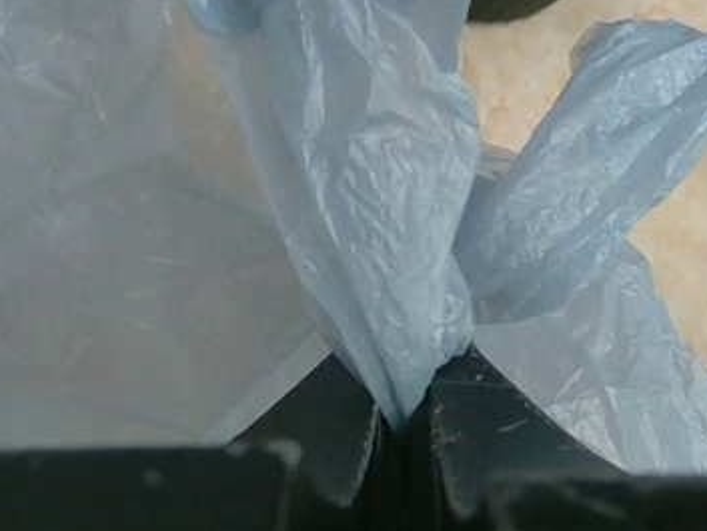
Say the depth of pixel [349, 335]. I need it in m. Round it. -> 0.10
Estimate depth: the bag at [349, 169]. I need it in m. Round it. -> 0.10
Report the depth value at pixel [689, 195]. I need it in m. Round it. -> 0.51
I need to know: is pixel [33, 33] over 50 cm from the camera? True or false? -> False.
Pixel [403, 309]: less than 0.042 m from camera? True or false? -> False.
